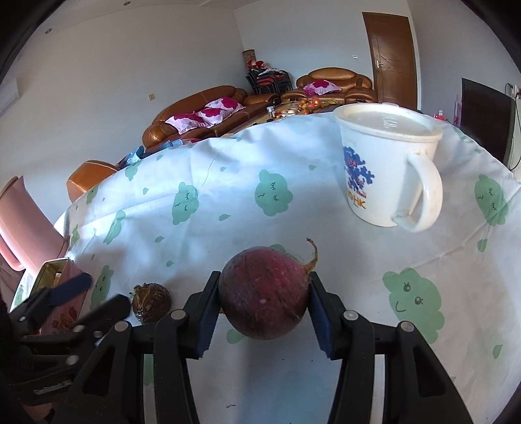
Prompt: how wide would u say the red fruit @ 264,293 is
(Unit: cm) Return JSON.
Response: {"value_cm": 5}

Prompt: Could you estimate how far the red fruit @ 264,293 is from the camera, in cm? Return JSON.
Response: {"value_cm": 9}

